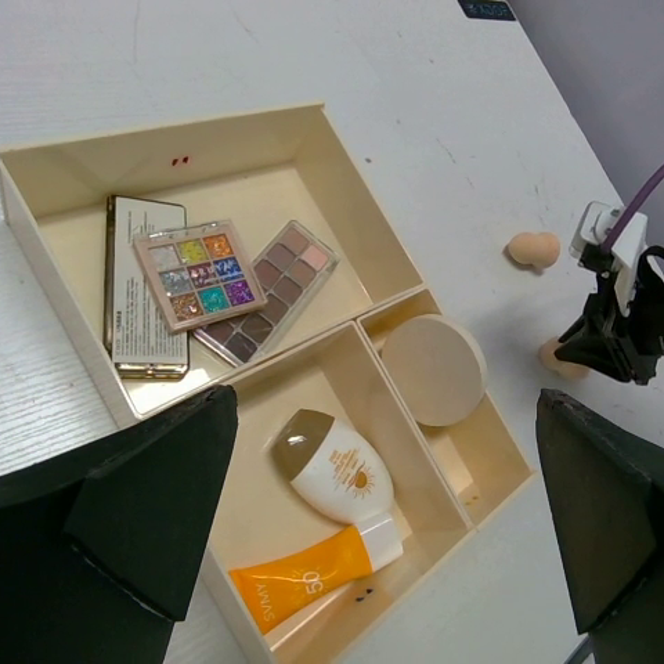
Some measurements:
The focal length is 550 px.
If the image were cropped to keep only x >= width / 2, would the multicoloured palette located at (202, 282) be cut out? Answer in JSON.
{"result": "yes"}
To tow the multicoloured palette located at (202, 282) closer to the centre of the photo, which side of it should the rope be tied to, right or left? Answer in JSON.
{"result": "right"}
